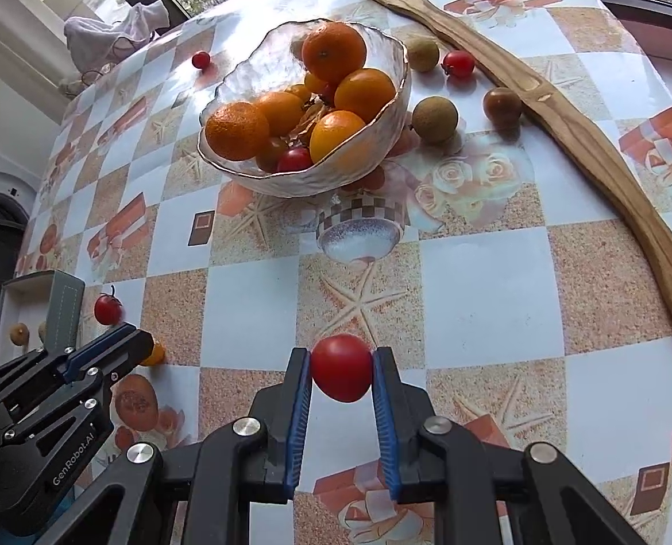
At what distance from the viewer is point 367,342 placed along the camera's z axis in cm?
16.8

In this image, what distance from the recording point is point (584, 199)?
0.147 m

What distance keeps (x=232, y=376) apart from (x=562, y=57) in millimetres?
296

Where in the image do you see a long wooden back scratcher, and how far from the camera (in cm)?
[607, 155], 13.6 cm

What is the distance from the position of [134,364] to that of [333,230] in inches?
5.57

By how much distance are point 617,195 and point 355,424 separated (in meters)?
0.172

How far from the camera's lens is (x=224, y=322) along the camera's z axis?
0.202 meters

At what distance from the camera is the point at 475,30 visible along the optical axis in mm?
203

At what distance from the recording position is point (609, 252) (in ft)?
0.444

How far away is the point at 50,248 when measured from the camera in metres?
0.336

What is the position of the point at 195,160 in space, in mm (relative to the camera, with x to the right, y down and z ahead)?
(-114, -91, 261)

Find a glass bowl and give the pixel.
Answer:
(383,132)

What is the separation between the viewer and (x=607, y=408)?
0.116 metres

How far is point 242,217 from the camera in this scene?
22.2 cm

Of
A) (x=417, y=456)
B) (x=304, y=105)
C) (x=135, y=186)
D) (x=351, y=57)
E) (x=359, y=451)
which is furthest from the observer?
(x=135, y=186)

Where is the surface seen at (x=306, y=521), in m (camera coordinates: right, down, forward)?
(-0.016, 0.129, 0.149)

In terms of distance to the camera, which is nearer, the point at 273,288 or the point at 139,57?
the point at 273,288

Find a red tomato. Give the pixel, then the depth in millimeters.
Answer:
[341,367], 106 millimeters

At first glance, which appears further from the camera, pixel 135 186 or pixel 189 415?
pixel 135 186

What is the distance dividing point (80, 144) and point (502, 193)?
53.8 centimetres
